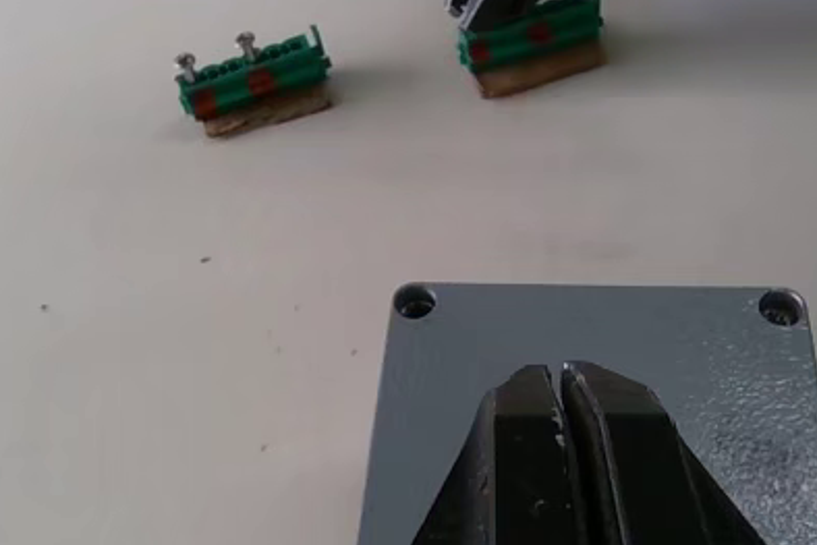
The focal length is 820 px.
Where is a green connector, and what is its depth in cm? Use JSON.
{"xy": [562, 23], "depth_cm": 25.7}
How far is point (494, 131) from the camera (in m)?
0.254
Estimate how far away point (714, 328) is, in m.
0.135
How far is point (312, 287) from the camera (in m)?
0.228
